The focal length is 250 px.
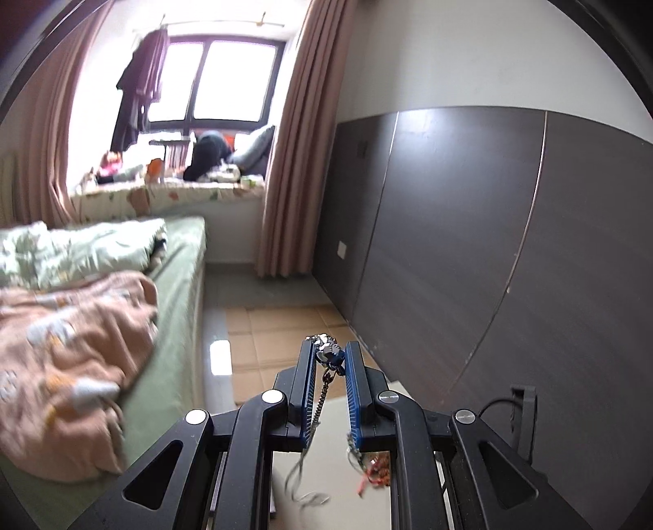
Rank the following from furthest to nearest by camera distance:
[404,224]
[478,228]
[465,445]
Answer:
1. [404,224]
2. [478,228]
3. [465,445]

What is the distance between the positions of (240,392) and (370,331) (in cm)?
69.2

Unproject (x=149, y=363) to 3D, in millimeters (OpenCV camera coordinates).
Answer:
(-374, 166, 408)

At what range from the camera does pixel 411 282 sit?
96.5cm

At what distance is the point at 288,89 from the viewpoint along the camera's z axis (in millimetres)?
1158

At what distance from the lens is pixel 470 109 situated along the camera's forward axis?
0.60 m

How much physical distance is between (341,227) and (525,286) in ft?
3.74

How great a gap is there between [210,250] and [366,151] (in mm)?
1218

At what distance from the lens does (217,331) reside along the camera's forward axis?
119.2 centimetres

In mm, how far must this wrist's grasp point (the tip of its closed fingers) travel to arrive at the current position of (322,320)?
1341

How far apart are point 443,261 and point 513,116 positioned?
1.848 feet

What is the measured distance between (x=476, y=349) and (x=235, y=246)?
1590 millimetres

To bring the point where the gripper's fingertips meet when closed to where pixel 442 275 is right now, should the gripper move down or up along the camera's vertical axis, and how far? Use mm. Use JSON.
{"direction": "up", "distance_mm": 62}

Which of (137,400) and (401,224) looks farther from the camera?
(401,224)

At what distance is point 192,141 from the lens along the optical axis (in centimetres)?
132.4

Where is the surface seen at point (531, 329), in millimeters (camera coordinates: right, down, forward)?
(540, 122, 500)

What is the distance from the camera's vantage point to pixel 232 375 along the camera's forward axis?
0.96 meters

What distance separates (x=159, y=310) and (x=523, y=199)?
1.04 m

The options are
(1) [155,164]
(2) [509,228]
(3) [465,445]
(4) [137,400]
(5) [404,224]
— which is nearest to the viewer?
(3) [465,445]

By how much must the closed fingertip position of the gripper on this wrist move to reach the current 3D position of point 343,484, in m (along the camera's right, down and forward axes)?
(0.023, 0.267, 0.157)

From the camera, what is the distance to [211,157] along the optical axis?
160.0 centimetres

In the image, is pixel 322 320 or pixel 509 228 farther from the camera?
pixel 322 320

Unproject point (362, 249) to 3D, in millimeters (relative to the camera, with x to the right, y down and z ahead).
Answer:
(178, -179, 1297)

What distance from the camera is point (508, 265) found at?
1.885 feet

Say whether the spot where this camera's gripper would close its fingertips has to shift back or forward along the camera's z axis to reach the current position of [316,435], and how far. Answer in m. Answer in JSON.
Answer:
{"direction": "forward", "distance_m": 0.237}

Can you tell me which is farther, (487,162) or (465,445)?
(487,162)

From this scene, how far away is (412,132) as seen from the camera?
88.2 cm
